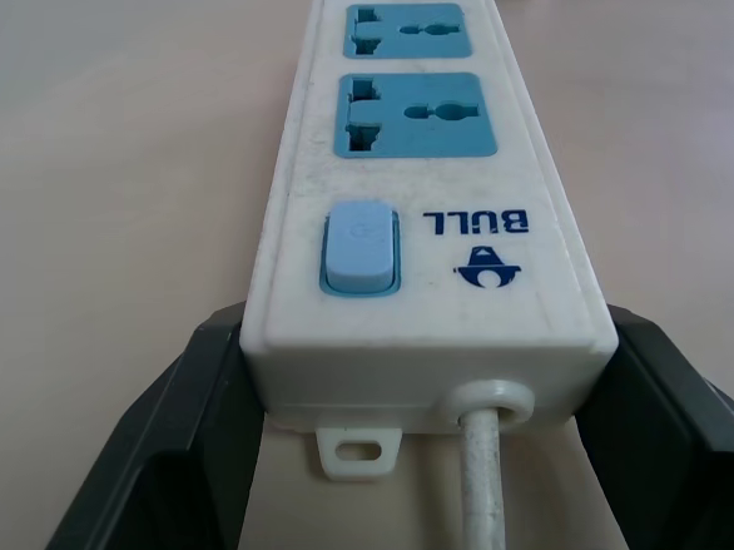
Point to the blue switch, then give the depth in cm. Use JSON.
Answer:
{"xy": [361, 249], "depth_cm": 7.7}

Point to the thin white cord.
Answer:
(480, 476)

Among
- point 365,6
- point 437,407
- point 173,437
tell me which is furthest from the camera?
point 365,6

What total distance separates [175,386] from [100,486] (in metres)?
0.01

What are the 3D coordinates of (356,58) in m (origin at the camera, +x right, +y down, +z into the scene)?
(-0.003, -0.054, 0.121)

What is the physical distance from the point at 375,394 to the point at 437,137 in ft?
0.17

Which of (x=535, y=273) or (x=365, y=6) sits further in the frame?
(x=365, y=6)

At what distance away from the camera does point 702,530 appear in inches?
2.53

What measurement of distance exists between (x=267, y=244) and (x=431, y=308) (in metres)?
0.03

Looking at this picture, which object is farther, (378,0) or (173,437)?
(378,0)

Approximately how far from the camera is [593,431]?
0.266 ft

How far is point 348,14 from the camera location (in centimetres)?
13.4

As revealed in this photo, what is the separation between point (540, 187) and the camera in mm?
90

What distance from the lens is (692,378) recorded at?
67mm

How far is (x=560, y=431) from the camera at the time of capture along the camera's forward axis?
0.311 feet

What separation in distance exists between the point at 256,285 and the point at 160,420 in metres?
0.03

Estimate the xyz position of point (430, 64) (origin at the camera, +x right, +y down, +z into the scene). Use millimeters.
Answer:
(15, -51, 118)

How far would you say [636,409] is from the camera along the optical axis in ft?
0.23

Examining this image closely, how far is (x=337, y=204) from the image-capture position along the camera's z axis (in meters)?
0.08
